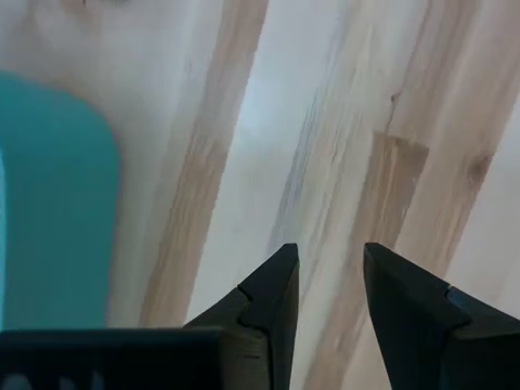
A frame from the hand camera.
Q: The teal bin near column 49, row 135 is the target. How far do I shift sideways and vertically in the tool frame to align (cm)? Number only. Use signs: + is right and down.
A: (-12.3, -2.9)
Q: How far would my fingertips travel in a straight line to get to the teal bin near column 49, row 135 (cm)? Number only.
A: 13.9
